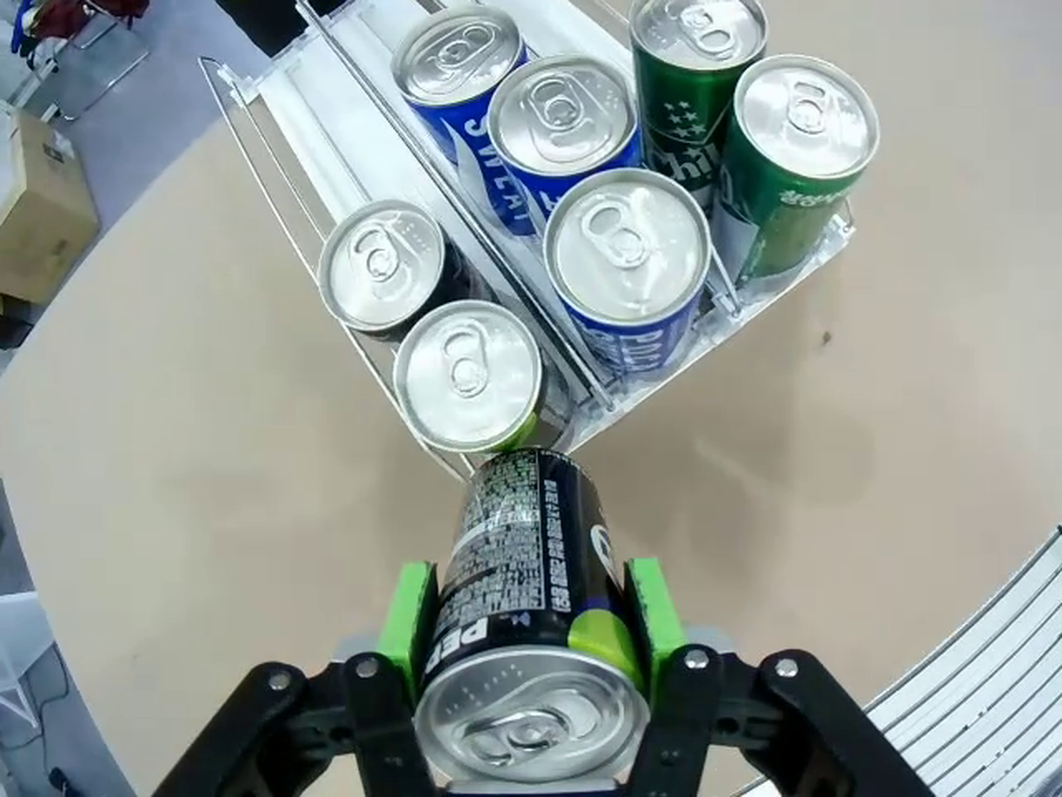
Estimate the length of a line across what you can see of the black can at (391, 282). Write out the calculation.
True span ≈ 5.0 cm
Endpoints: (344, 321), (448, 236)
Span in the image = √((448 - 344)² + (321 - 236)²) = 134 px
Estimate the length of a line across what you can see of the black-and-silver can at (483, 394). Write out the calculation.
True span ≈ 5.1 cm
Endpoints: (476, 301), (488, 450)
Span in the image = √((488 - 476)² + (450 - 301)²) = 149 px
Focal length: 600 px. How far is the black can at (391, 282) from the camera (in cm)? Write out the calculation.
Depth = focal length × true span / span in the image = 600 × 5.0 / 134 = 22.4 cm
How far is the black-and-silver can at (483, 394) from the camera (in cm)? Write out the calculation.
Depth = focal length × true span / span in the image = 600 × 5.1 / 149 = 20.5 cm
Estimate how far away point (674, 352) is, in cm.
25.1
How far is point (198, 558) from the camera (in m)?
0.36
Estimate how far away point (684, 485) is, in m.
0.30
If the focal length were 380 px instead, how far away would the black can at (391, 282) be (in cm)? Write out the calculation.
Depth = focal length × true span / span in the image = 380 × 5.0 / 134 = 14.2 cm
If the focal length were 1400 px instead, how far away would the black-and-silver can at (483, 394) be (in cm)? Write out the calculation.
Depth = focal length × true span / span in the image = 1400 × 5.1 / 149 = 47.9 cm
